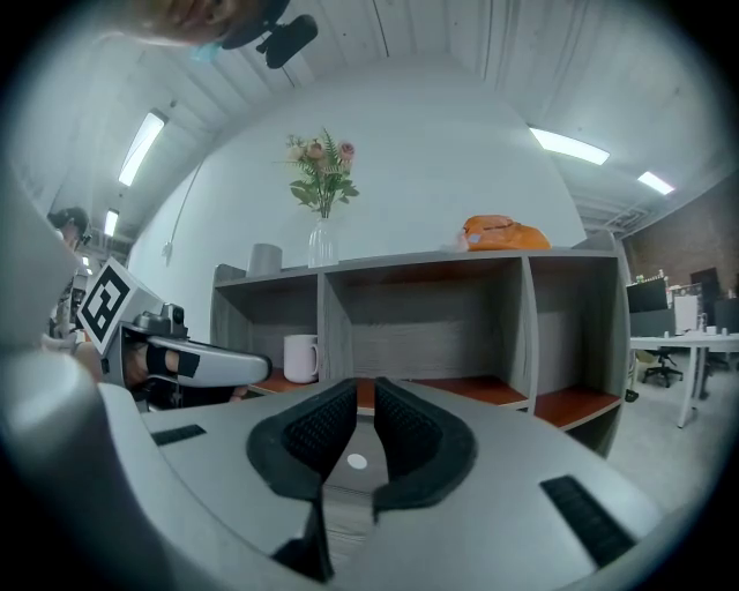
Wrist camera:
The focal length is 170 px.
(1) Range to the spot at (330, 338), in inches? Reply in plain English.
Solution: Looking through the camera, the spot at (330, 338) is about 10.9 in away.
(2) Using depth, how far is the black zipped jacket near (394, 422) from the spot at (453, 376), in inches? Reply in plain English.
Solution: I can't tell, because I don't see any black zipped jacket.
(3) Find a white cup and give the pixel.
Solution: (300, 358)
(4) Depth of the spot at (359, 225) from the viewer, in inches? Reply in plain English.
Solution: The z-distance from the camera to the spot at (359, 225) is 16.6 in.
